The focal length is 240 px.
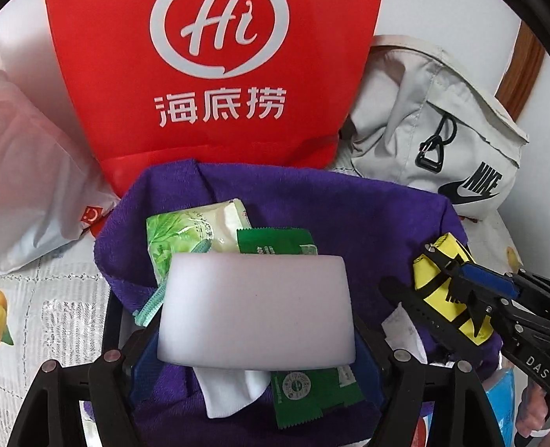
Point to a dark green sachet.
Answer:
(311, 396)

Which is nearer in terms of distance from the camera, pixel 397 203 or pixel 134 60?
pixel 134 60

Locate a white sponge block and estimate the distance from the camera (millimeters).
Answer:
[256, 310], 90 millimeters

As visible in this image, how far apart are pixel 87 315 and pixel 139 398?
0.135m

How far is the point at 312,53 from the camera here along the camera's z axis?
13.9 centimetres

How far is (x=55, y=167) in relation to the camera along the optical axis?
0.435ft

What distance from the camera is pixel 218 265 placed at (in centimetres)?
10.0

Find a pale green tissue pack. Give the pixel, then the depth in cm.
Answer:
(190, 234), 15.2 cm

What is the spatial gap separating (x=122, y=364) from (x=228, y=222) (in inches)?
4.59

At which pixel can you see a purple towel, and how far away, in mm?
(358, 222), 226 mm

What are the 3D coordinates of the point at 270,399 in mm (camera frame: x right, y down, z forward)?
(-1, 110, 123)

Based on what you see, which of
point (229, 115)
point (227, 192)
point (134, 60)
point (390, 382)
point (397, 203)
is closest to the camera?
point (390, 382)

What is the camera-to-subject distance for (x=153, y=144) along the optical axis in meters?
0.171

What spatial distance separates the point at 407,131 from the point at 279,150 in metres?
0.134

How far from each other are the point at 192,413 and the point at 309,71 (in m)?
0.241

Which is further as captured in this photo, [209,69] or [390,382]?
[209,69]

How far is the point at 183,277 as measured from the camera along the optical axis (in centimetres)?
9.5

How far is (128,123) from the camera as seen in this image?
0.148m

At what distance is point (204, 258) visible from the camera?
101 millimetres

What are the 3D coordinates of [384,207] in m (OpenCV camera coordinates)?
(0.114, -0.018, 0.230)

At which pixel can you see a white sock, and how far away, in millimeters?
(229, 392), 106 millimeters

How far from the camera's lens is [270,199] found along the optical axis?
212 mm

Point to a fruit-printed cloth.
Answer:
[6,324]
